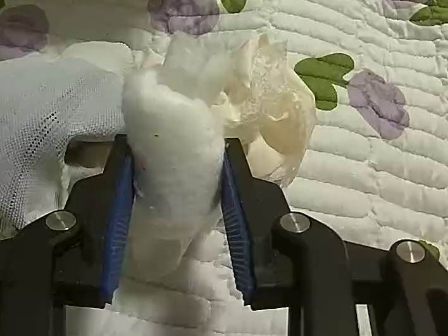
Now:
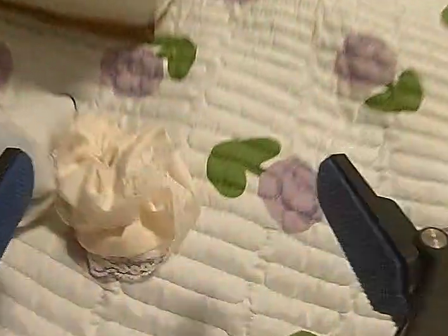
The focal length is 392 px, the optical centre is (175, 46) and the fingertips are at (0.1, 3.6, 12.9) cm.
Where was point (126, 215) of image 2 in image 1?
[249, 129]
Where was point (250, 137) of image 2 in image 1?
[324, 55]
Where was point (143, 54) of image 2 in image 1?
out of view
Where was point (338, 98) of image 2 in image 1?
[386, 17]
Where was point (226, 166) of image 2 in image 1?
[313, 82]
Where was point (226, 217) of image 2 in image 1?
[329, 130]
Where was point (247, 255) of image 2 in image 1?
[359, 166]
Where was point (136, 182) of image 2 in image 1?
[260, 85]
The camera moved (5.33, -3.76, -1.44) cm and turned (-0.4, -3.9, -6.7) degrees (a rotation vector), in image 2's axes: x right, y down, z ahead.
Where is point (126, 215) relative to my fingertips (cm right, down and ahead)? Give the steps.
Match in image 1: (249, 129)
Lens distortion: significant, but it mostly cancels in the depth
Without the rotation = (249, 129) rotated by (0.4, 3.9, 6.7) degrees = (267, 137)
Parallax in x = 267 - 126 = 141 px
Pixels from centre = 267 - 175 = 92 px
Depth = (focal length × move right - pixels from centre × move ahead) / parallax = (392 × 5.33 - 92 × (-1.44)) / 141 = (2089.36 - (-132.48)) / 141 = 2221.84 / 141 = 15.8 cm
Right of the camera ≈ -2.1 cm
Down from the camera ≈ 7.3 cm
Offset = (right, down, depth) - fingertips = (-2.1, 7.3, 15.8) - (0.1, 3.6, 12.9) = (-2.2, 3.7, 2.9) cm
If I closed now, would that point be between the fingertips? no
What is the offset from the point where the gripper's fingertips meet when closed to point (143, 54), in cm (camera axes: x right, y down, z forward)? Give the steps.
Match in image 1: out of view, so can't triangulate
Depth by eye ≈ 26.3 cm
Right of the camera = (x - centre x) × depth / focal length = (143 - 175) × 26.3 / 392 = -2.1 cm
Down from the camera = (y - centre y) × depth / focal length = (54 - 46) × 26.3 / 392 = 0.5 cm
Offset = (right, down, depth) - fingertips = (-2.1, 0.5, 26.3) - (0.1, 3.6, 12.9) = (-2.2, -3.1, 13.4) cm
If I closed now, would that point be between the fingertips? no
